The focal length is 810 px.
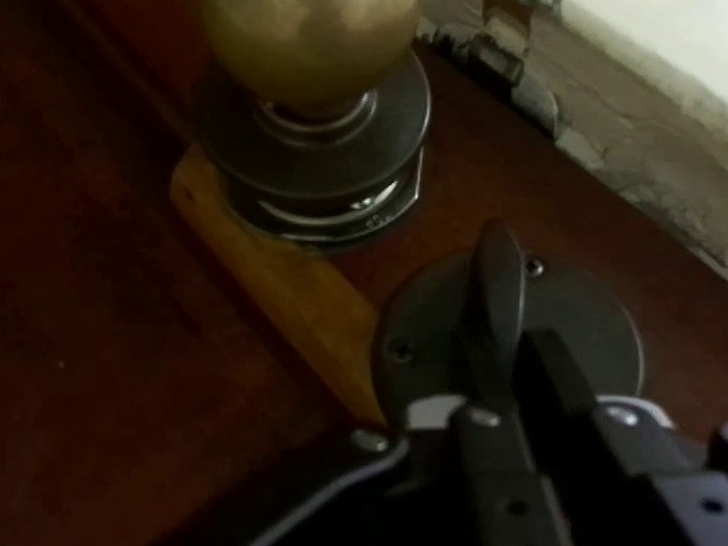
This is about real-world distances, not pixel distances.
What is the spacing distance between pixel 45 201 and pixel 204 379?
0.312 feet

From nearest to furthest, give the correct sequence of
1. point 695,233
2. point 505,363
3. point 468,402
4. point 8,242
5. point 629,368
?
point 468,402 < point 505,363 < point 629,368 < point 695,233 < point 8,242

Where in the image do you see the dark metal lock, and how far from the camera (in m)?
[500, 281], 0.176 m

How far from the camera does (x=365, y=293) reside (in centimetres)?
22.6

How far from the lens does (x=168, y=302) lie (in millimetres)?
256

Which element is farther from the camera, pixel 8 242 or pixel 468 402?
pixel 8 242

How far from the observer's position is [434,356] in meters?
0.20

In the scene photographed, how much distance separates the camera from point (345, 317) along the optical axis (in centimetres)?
22.4

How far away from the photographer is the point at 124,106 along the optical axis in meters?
0.30

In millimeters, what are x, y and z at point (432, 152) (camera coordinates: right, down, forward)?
(21, -37, 248)

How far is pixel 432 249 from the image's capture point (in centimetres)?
23.0

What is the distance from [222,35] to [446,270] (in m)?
0.08

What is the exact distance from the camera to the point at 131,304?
0.26m

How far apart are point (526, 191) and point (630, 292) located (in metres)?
0.04

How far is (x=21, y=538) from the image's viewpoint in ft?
0.71

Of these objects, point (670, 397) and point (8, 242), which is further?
point (8, 242)

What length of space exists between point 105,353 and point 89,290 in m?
0.03

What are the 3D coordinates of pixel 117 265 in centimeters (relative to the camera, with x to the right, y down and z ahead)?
(-8.1, -0.2, 26.6)
